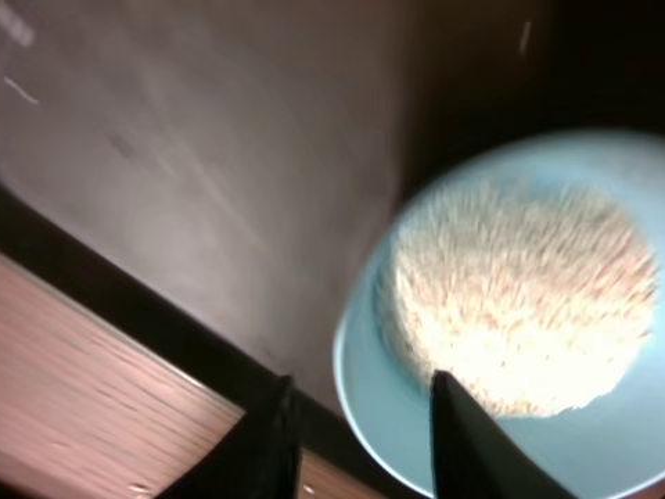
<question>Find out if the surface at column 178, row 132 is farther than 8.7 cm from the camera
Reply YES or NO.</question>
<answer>YES</answer>
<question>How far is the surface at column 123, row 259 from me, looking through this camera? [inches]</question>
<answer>6.5 in</answer>
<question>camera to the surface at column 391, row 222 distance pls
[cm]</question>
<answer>15.7 cm</answer>
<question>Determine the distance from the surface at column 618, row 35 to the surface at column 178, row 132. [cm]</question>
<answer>14.2 cm</answer>
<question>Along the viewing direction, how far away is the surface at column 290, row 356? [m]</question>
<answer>0.179 m</answer>
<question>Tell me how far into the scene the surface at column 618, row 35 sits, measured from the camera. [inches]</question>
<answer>5.2 in</answer>
